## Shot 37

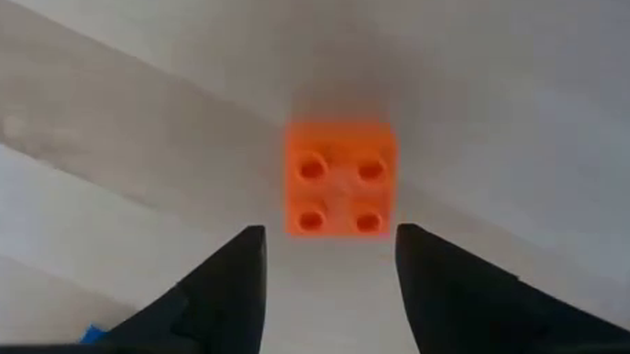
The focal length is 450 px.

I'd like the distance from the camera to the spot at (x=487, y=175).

15.4 centimeters.

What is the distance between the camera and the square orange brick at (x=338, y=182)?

Roughly 13.1 centimeters.

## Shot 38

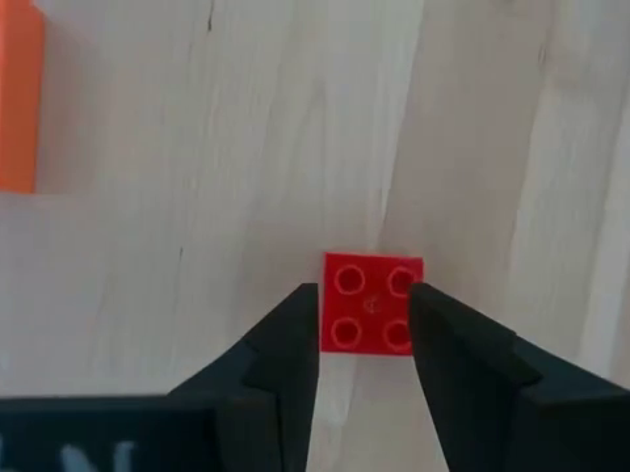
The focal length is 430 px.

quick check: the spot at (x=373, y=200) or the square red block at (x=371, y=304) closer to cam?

It looks like the square red block at (x=371, y=304) is nearer.

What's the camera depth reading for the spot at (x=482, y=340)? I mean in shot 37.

It's about 7.1 centimeters away.

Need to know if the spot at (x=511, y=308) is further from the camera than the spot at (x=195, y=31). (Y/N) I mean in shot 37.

N.

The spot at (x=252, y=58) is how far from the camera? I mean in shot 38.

Around 15.0 centimeters.

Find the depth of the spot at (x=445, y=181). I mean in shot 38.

15.2 centimeters, roughly.

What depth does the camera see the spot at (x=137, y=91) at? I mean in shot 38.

I'd say 15.0 centimeters.

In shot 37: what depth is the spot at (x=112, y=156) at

It's about 14.9 centimeters away.

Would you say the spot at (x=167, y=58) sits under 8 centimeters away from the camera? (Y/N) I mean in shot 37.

N.

